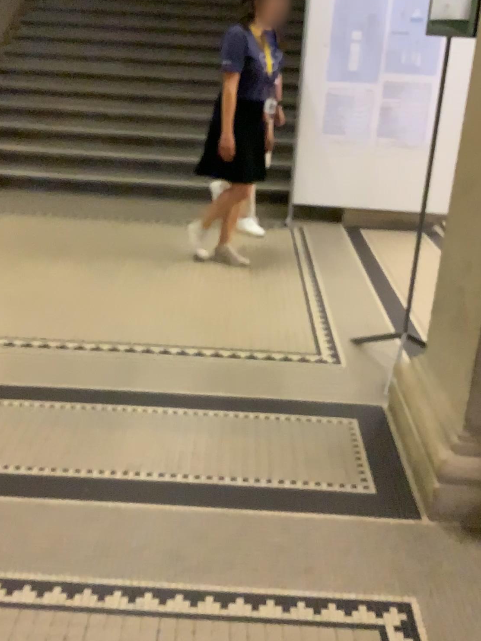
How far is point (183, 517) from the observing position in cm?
218

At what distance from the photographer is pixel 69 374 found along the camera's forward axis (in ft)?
9.80

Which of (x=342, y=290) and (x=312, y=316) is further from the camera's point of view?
(x=342, y=290)

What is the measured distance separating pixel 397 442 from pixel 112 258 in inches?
98.0

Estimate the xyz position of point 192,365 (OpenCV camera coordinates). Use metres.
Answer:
(-0.21, 0.20, 3.14)

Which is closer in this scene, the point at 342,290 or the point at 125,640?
the point at 125,640

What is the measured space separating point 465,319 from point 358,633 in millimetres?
944

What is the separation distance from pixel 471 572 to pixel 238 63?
3.09 metres

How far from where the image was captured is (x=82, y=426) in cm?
262

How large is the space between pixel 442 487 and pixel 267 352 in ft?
4.10

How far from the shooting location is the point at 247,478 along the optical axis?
2.39 metres

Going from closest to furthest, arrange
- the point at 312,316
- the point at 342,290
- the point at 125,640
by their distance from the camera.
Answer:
the point at 125,640 < the point at 312,316 < the point at 342,290

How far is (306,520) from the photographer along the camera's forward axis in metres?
2.20

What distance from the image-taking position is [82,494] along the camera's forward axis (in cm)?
225

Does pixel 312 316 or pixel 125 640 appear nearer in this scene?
pixel 125 640

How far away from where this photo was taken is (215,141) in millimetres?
4158

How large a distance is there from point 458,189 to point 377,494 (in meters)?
1.02

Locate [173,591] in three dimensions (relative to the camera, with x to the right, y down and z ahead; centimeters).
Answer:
(-18, 72, 189)

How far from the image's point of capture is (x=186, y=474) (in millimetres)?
2386

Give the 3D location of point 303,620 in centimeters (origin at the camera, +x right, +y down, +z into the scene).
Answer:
(16, 76, 183)

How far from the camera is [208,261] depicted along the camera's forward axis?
176 inches

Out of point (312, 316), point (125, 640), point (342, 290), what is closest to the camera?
point (125, 640)

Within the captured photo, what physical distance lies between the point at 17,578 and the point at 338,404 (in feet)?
4.73
